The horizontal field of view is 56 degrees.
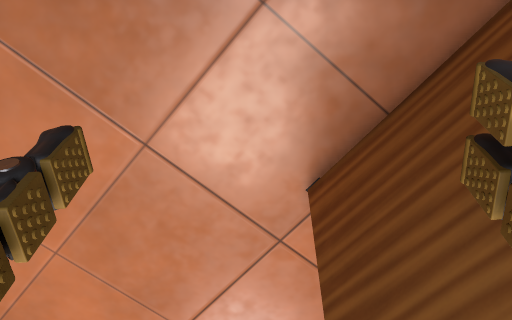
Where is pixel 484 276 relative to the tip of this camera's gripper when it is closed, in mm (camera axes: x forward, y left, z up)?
(394, -262, -145)

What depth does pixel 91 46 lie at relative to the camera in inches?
37.77

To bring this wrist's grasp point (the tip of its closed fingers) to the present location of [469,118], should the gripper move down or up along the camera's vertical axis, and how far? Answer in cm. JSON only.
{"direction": "up", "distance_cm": 5.8}

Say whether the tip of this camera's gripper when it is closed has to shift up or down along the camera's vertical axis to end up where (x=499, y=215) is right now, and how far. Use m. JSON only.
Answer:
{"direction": "down", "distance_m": 0.026}

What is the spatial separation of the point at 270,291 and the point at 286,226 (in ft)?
0.691

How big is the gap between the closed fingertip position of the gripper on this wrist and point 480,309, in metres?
0.479

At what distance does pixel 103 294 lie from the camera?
4.168ft

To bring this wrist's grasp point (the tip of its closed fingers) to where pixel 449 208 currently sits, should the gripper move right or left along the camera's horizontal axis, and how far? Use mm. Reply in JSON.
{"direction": "right", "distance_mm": 269}

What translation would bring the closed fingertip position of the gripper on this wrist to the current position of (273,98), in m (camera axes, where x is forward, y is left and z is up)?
(0.832, -0.030, 0.120)

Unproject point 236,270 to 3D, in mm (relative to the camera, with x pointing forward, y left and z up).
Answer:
(1220, 50, -281)

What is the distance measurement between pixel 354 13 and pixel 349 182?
1.077ft

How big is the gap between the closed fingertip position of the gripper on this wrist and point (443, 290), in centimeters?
51.7

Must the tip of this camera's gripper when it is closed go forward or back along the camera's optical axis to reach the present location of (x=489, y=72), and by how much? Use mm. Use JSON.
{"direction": "back", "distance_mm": 23}

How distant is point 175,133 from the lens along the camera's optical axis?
3.426 feet

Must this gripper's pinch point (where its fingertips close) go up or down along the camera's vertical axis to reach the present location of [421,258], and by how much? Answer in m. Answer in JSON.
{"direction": "down", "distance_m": 0.145}

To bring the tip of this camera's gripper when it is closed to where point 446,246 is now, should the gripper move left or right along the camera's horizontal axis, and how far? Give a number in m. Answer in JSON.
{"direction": "right", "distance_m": 0.249}

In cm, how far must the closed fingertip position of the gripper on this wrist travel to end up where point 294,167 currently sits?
91.1

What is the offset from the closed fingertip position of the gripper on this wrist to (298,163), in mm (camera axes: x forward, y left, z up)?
(902, -89, -16)

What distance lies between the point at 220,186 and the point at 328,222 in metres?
0.287

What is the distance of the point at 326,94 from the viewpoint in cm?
99.3
